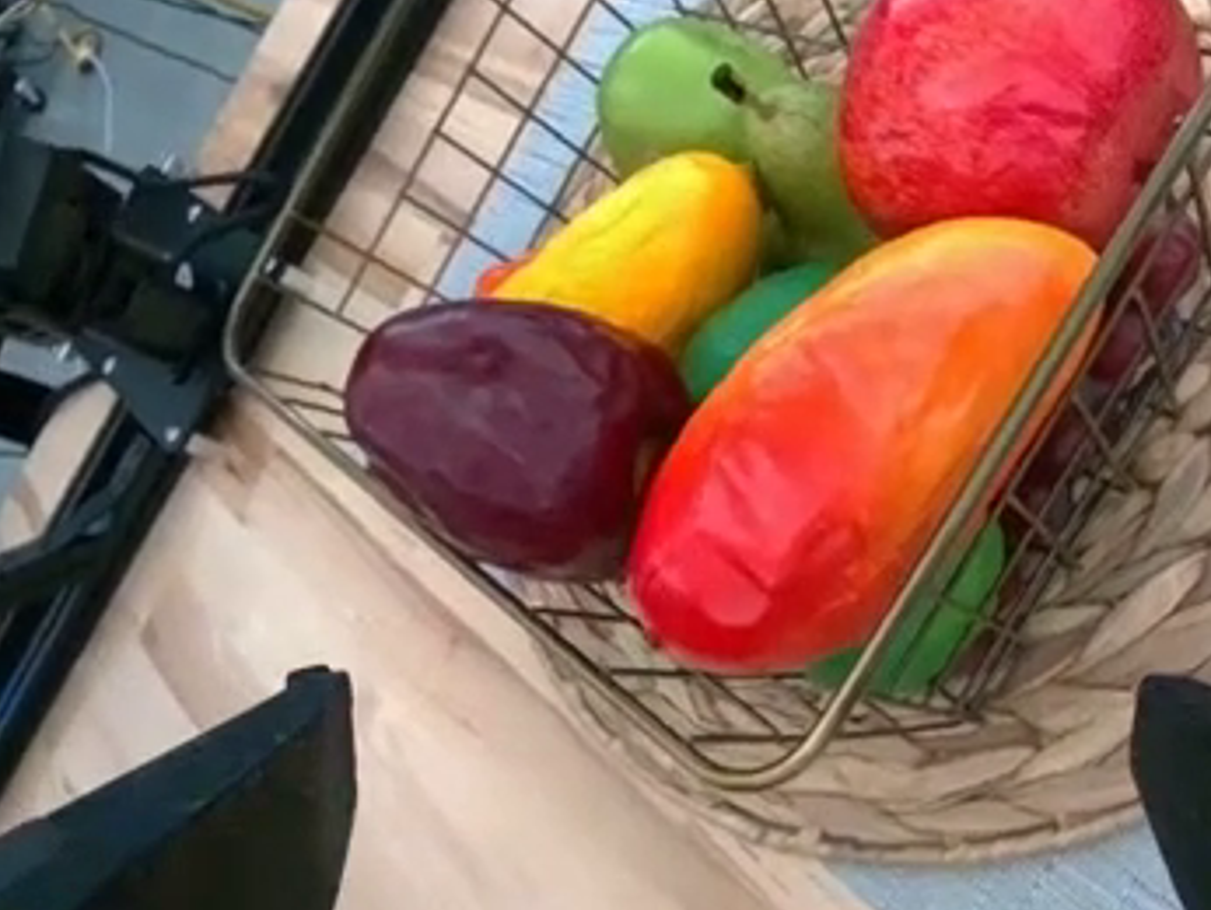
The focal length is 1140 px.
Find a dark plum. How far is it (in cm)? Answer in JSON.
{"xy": [512, 404], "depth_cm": 26.5}
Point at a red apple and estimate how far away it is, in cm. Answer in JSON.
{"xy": [1027, 57], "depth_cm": 24.3}
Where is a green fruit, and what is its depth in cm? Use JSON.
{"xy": [670, 113], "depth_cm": 36.5}
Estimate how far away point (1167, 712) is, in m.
0.102
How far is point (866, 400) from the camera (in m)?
0.224
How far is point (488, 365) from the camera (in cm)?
26.8
